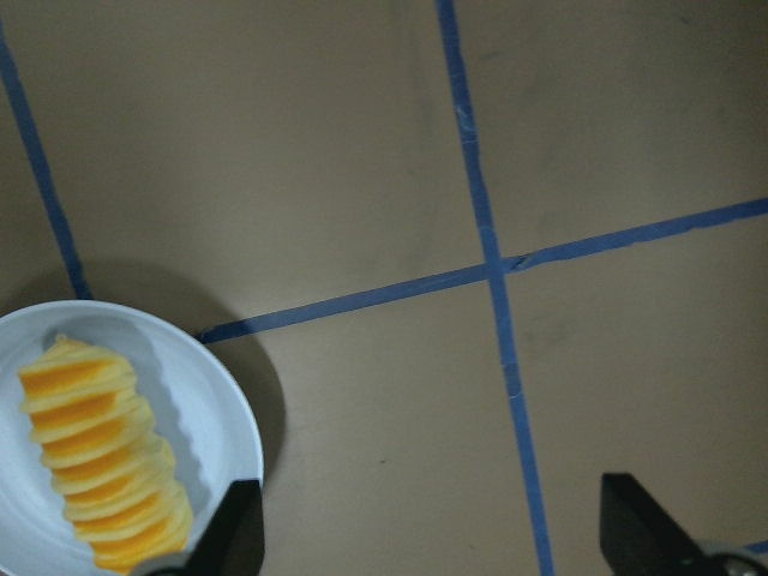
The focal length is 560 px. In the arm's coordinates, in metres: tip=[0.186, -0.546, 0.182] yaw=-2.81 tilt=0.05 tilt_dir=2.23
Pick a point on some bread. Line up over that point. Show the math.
Bread: at (111, 465)
Going straight down, the gripper lands at: (400, 331)
Gap right in the image ≈ -0.167 m
Gap up in the image ≈ -0.063 m
Image right, in the arm's axes = (cos(yaw), sin(yaw)) = (cos(-2.81), sin(-2.81)) = (-0.946, -0.326)
Image up, in the arm's axes = (-sin(yaw), cos(yaw)) = (0.326, -0.946)
Move = gap right × image right + gap up × image up = -0.167 × (-0.946, -0.326) + (-0.063) × (0.326, -0.946) = (0.137, 0.114) m
Goal = tip + move = (0.186, -0.546) + (0.137, 0.114) = (0.323, -0.432) m
Length of the move = √(0.137² + 0.114²) = 0.178 m
Lined up to begin with (within 0.02 m)? 0.178 ≥ 0.02, so no
